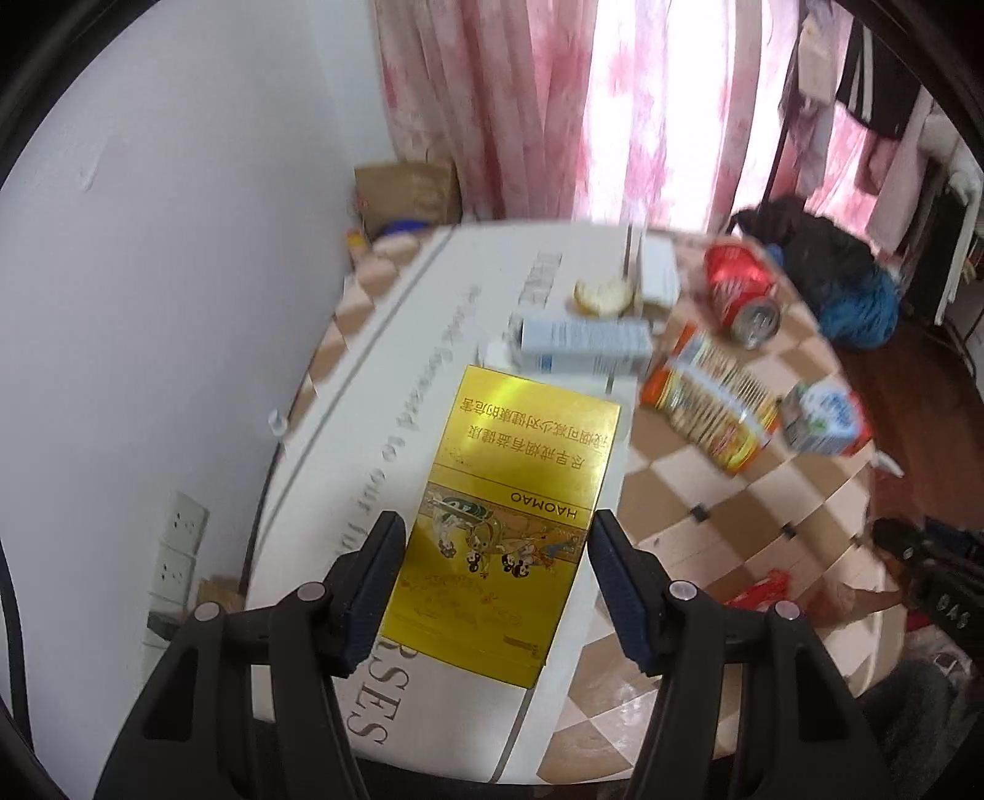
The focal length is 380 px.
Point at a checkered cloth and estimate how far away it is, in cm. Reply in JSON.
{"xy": [791, 512], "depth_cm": 22.4}
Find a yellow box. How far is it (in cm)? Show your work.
Pixel: (514, 484)
Edge pixels: (422, 499), (582, 550)
Size in pixels = √((582 - 422)² + (550 - 499)²) = 168 px
Actual size ≈ 5.1 cm
Depth = focal length · actual size / size in pixels = 380 · 5.1 / 168 = 11.5 cm
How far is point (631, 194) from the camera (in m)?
0.850
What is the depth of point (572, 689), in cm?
18.8
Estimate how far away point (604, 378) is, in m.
0.309
